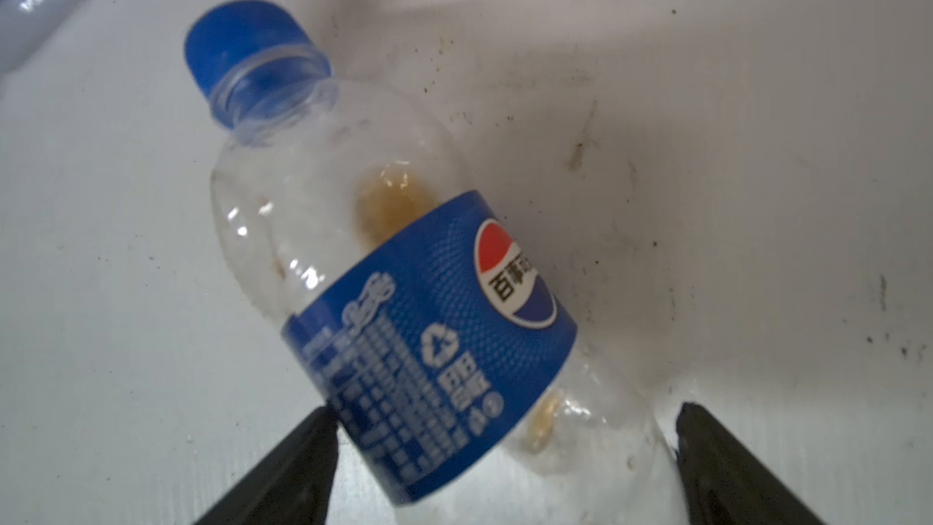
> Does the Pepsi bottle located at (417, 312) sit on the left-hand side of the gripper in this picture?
Yes.
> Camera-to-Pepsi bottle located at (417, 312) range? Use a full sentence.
Measured from the camera, the Pepsi bottle located at (417, 312) is 78 mm away.
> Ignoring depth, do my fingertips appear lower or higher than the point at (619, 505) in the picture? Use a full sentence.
In the picture, the fingertips appear higher than the point at (619, 505).
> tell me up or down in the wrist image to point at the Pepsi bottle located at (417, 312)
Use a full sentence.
In the wrist camera frame, the gripper points at the Pepsi bottle located at (417, 312) by going up.
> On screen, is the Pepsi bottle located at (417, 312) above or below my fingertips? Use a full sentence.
In the picture, the Pepsi bottle located at (417, 312) is above the fingertips.
